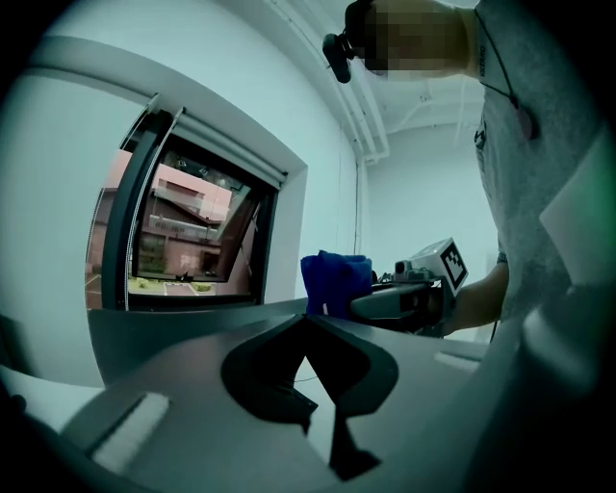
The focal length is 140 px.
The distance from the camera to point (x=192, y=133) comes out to 45.8 centimeters.
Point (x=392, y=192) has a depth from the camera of 169.1 centimeters.
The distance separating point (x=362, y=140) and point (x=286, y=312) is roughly 205.8 centimeters.
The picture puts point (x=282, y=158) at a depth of 76.9 centimeters.
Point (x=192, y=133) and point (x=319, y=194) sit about 78.7 centimeters from each other.
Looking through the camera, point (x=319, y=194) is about 93.9 centimeters away.
